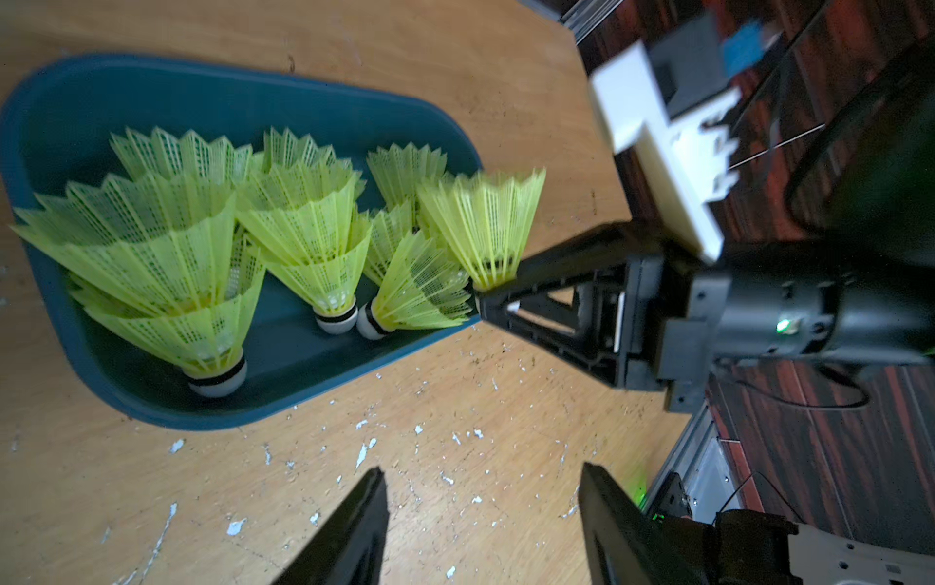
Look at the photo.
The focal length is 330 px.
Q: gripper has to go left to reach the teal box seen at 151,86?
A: yes
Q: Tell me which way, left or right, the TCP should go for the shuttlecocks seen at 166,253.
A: left
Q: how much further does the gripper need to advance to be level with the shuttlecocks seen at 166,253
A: approximately 1.9 in
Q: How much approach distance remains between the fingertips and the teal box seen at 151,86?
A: approximately 4.7 in
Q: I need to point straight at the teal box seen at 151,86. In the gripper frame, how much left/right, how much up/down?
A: left: 6.1 in; up: 4.0 in
